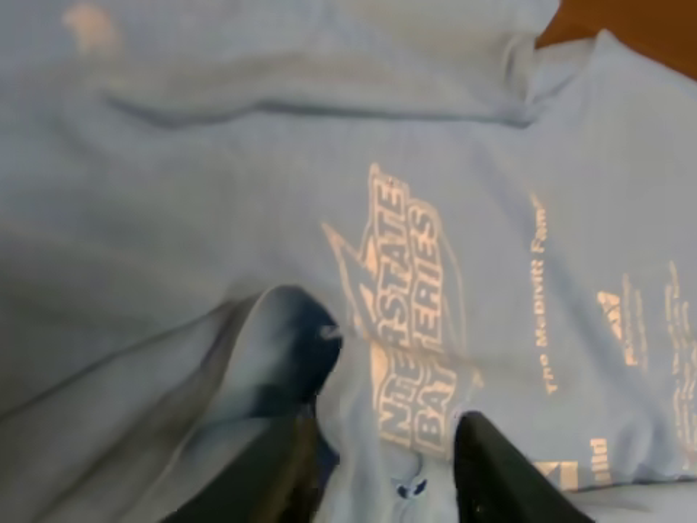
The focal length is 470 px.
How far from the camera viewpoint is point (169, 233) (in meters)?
0.155

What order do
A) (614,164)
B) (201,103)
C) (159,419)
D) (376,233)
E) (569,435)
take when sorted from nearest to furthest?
1. (159,419)
2. (201,103)
3. (376,233)
4. (569,435)
5. (614,164)

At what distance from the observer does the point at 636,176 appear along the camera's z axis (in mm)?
267

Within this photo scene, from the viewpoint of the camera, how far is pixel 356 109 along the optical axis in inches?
7.50

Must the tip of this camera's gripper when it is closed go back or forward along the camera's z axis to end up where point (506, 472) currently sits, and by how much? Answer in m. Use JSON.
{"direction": "back", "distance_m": 0.031}

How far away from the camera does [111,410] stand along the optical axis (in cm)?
13.9

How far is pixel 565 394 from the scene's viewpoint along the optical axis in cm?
21.9

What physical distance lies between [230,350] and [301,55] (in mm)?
113

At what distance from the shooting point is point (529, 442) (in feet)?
0.674

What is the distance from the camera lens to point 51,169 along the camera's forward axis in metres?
0.144

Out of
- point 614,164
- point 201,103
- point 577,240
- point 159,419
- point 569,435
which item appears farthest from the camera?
point 614,164

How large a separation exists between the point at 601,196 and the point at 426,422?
6.37 inches

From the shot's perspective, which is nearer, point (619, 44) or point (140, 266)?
point (140, 266)

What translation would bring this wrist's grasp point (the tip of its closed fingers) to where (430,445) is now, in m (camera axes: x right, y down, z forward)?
(0.026, 0.039, 0.089)

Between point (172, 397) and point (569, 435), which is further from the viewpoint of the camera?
point (569, 435)

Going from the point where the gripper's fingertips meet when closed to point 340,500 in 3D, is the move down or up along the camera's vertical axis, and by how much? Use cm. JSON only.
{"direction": "down", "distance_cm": 4.6}

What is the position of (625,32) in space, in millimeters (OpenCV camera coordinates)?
(175, -145, 283)

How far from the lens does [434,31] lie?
214 mm

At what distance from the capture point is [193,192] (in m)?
0.160

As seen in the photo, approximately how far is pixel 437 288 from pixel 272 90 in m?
0.101

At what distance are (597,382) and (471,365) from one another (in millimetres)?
82

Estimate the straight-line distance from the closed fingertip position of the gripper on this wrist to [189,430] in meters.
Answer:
0.075

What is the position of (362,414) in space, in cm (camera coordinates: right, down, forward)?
(0.5, 5.4, 16.6)

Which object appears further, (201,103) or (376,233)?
(376,233)

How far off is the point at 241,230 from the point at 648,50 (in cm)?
29.4

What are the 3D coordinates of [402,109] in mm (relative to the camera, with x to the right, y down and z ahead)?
(24, -65, 200)

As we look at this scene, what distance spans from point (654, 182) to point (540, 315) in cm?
13.4
